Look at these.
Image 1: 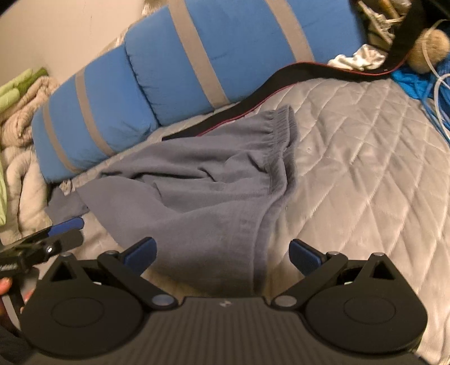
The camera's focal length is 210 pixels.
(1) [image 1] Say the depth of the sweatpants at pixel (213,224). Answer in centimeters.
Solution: Maybe 19.1 cm.
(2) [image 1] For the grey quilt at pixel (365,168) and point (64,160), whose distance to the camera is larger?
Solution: Point (64,160) lies farther out.
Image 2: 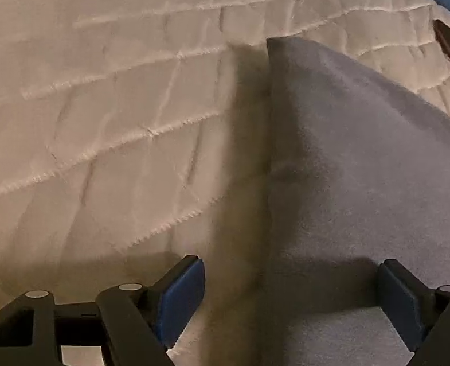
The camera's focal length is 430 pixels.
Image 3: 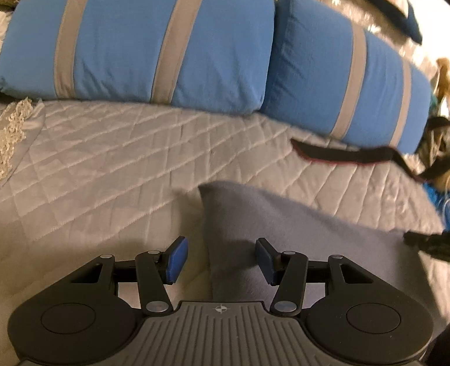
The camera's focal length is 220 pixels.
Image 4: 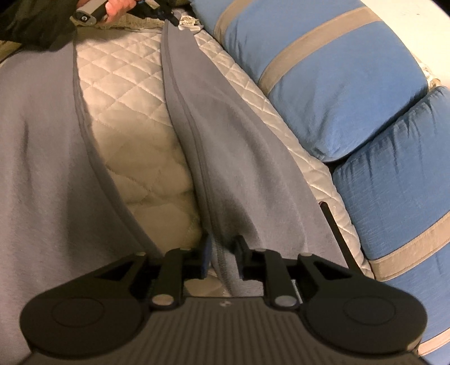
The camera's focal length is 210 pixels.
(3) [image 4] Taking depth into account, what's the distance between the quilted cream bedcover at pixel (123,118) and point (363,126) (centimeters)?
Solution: I'd say 34.7 cm.
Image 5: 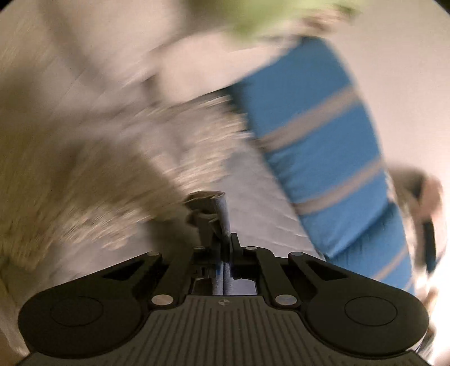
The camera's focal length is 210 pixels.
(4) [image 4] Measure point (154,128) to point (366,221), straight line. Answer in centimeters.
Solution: It comes to 32.8 cm.
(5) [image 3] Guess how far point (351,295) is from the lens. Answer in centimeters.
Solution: It's 6.1 cm away.
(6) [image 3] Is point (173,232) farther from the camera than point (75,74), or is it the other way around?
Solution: Probably point (75,74).
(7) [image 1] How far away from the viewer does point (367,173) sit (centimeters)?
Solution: The depth is 20.3 cm.
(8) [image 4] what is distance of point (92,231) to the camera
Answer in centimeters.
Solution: Approximately 11.6 cm.
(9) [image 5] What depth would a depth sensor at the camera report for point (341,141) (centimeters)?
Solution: That's 45.5 cm.
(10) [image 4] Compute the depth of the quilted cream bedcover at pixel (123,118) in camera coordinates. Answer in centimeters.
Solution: Close to 19.2 cm.
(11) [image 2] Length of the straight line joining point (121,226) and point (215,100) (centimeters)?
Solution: Looks like 9.2 cm.
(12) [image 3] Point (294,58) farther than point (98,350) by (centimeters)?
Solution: Just about 33.8 cm.
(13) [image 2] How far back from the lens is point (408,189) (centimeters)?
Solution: Roughly 18.6 cm from the viewpoint.
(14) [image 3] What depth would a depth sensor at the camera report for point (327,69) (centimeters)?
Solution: I'd say 38.4 cm.
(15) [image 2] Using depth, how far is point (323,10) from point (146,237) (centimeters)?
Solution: It comes to 24.6 cm.
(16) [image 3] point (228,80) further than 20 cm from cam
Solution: yes
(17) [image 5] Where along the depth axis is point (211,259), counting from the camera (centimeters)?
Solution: 10.7 cm.
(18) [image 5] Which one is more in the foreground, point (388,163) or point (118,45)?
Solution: The nearer one is point (118,45).
